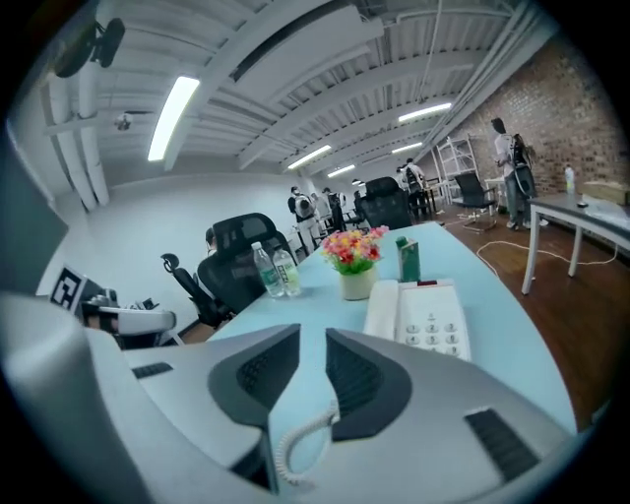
<question>For my depth test, please say which of the spot at (323, 128) and the spot at (271, 143) is the farther object.</question>
<answer>the spot at (323, 128)</answer>
<question>Estimate the camera's range to the spot at (287, 217). (in centimeters)</question>
<answer>403 cm</answer>
<question>What distance is the spot at (409, 239) from the camera at (centimeters)?</question>
<answer>35 cm</answer>
<question>in the picture how much farther away the spot at (305, 243) is than the spot at (235, 319)
(in centimeters)</question>
<answer>272 cm</answer>
<question>I need the actual distance from the spot at (287, 217) to the spot at (305, 243), not the on-screen one. (in centimeters)</question>
<answer>126 cm</answer>
